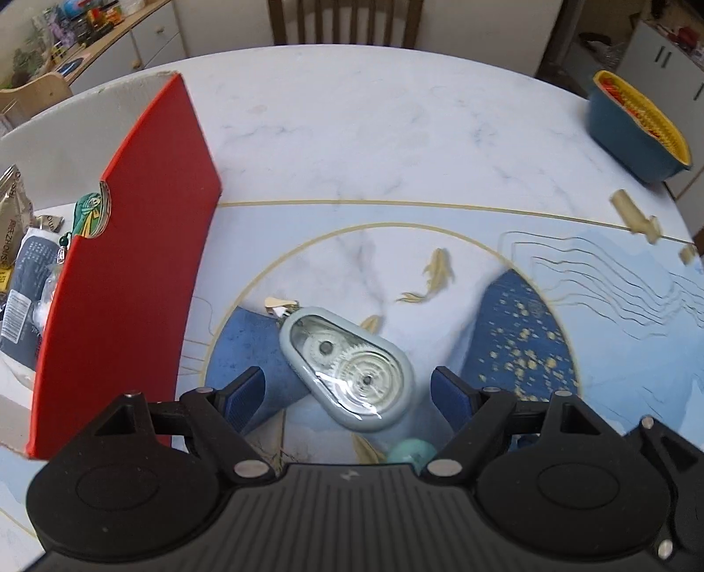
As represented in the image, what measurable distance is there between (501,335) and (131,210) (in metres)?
0.225

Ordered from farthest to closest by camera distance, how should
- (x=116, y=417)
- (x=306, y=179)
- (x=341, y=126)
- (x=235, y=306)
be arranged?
(x=341, y=126)
(x=306, y=179)
(x=235, y=306)
(x=116, y=417)

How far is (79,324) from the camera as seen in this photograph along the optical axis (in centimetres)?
9.6

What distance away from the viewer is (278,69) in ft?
1.079

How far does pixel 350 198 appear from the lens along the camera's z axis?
0.788 ft

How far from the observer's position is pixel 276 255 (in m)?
0.218

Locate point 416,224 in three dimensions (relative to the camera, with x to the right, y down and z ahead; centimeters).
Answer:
(5.0, -5.0, 23.2)

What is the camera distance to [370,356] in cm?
17.7

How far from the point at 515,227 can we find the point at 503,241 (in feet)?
0.071

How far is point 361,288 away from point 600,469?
17.5 centimetres

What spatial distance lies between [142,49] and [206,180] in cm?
80.2

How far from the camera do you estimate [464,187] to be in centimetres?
25.1

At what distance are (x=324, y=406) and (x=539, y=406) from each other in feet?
0.369

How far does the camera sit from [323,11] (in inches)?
28.45

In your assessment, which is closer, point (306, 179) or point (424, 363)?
point (424, 363)

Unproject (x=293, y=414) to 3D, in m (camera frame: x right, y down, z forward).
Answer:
(-0.031, 0.068, 0.175)

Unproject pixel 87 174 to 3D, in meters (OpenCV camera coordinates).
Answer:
(-0.233, -0.106, 0.210)

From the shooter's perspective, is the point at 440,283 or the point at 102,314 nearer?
the point at 102,314

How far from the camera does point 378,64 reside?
338mm

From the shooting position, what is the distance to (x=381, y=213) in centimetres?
23.5

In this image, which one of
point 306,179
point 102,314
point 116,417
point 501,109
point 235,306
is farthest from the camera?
point 501,109

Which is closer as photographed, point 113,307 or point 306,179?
point 113,307

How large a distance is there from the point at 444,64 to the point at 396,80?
10.2cm
